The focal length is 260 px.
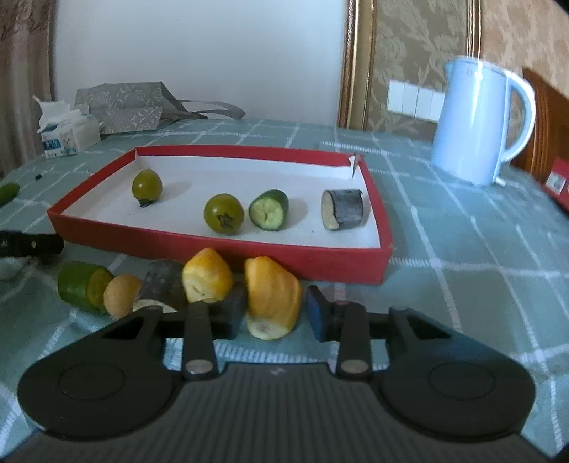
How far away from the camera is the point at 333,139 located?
0.507m

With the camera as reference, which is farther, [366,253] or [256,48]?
[256,48]

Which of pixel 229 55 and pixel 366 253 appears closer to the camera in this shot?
pixel 366 253

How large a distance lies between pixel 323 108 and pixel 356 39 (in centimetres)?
24.6

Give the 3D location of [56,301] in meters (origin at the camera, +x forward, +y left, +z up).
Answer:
(0.146, 0.172, -0.058)

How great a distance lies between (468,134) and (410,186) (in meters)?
0.186

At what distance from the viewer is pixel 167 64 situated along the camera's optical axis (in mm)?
714

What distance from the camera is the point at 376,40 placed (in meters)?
0.532

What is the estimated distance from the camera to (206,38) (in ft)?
2.158

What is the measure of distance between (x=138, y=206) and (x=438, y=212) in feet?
1.151

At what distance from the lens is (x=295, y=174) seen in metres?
0.325

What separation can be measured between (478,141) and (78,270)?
56.5 centimetres

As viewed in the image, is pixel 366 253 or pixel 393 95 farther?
pixel 393 95

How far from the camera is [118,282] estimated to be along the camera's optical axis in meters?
0.143

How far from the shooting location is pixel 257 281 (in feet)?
0.469

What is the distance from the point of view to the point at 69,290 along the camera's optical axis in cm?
13.1

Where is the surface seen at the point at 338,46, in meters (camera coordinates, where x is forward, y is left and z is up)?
(0.627, -0.178, 0.522)

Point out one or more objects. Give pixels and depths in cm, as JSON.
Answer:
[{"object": "pale blue kettle", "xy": [477, 120], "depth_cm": 34.3}, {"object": "eggplant chunk", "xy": [343, 210], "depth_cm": 21.9}, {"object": "cucumber chunk", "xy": [80, 286], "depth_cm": 13.2}, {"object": "small brown fruit", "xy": [120, 295], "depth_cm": 13.9}]
